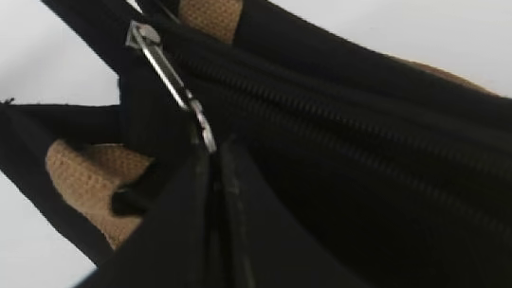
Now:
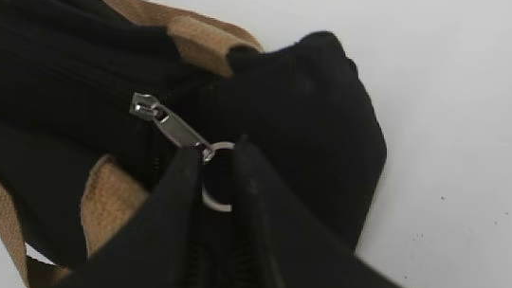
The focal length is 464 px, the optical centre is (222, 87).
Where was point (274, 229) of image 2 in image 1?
on the gripper
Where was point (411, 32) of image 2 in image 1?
out of view
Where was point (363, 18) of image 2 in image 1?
out of view
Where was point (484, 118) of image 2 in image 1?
out of view
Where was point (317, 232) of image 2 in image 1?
on the gripper
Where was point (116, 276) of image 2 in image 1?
on the gripper
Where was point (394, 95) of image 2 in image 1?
out of view
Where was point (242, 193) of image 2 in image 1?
on the gripper
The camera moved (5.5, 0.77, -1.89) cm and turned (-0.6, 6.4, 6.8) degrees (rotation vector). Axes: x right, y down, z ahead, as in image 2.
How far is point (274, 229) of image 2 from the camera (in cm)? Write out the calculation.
In image 1: it moves with the camera, so can't triangulate
Depth by eye ≈ 8.0 cm
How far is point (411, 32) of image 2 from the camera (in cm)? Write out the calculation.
In image 1: out of view, so can't triangulate
Depth by eye ≈ 33.4 cm
